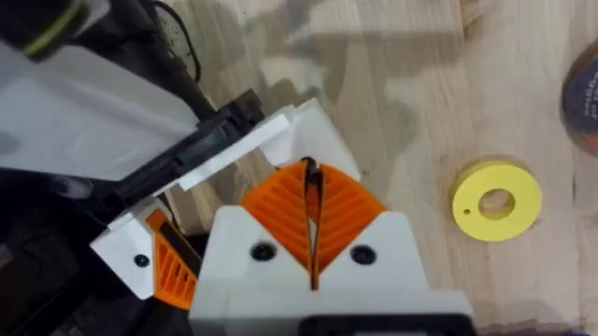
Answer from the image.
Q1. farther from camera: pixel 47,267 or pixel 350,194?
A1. I think pixel 47,267.

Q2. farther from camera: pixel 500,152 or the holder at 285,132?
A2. I think pixel 500,152.

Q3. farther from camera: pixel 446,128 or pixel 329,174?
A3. I think pixel 446,128.

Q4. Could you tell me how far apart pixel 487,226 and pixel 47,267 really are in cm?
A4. It comes to 179.3 cm.

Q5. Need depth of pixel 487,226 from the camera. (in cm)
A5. It's about 36.7 cm away.

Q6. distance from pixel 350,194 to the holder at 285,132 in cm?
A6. Somewhere around 4.9 cm.

